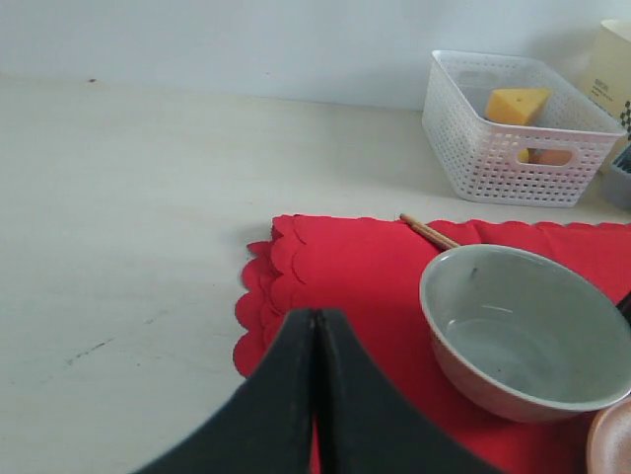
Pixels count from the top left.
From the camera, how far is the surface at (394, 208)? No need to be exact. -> 0.48m
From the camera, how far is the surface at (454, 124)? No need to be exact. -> 0.52m
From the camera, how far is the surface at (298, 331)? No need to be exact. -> 0.10m
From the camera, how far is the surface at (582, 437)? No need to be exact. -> 0.29m
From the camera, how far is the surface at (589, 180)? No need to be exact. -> 0.49m
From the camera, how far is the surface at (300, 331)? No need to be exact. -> 0.10m
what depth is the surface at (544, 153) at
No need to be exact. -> 0.48m
